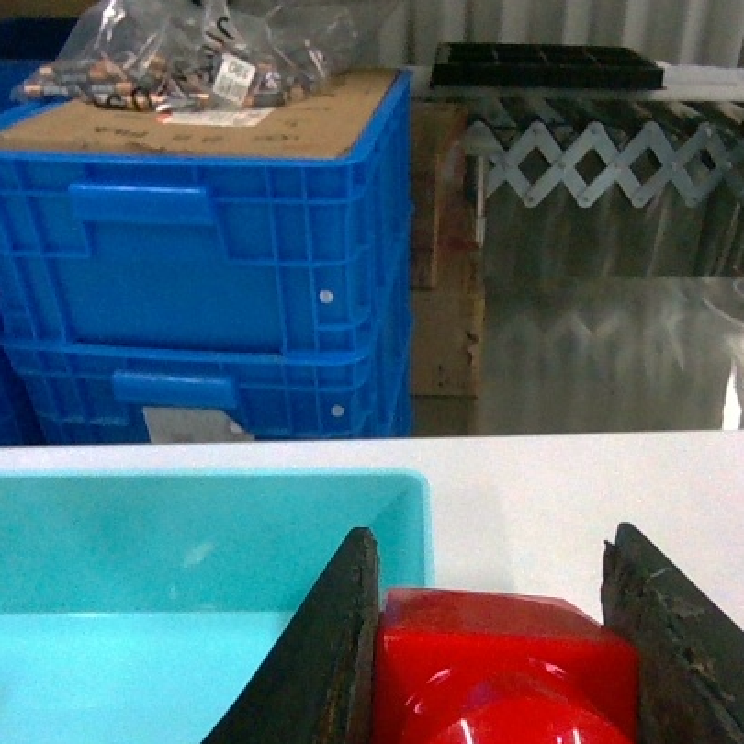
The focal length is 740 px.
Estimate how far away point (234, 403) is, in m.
0.618
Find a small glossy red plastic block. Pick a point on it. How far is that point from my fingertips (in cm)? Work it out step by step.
Where the fingertips would meet: at (483, 567), depth ≈ 10.1 cm
Small glossy red plastic block: at (504, 693), depth ≈ 7.3 cm
Ahead = object depth − fingertip depth = 7.3 − 10.1 = -2.8 cm
Right of the fingertips ≈ 0.0 cm
Down from the fingertips ≈ 0.6 cm
Distance = √(ahead² + right² + down²) = √((-2.8)² + 0.0² + 0.6²) = 2.9 cm
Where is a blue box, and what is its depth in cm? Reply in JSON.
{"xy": [50, 631], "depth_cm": 42.5}
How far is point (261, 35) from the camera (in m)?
0.739
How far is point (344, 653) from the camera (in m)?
0.075
